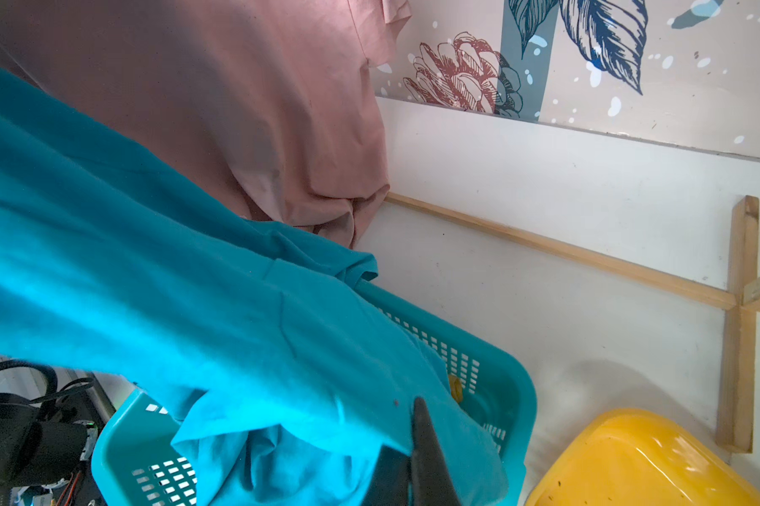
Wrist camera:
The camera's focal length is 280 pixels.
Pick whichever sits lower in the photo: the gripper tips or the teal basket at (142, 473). the teal basket at (142, 473)
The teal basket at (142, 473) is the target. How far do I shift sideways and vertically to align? 258 mm to the left, 216 mm down
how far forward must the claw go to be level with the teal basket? ~91 mm
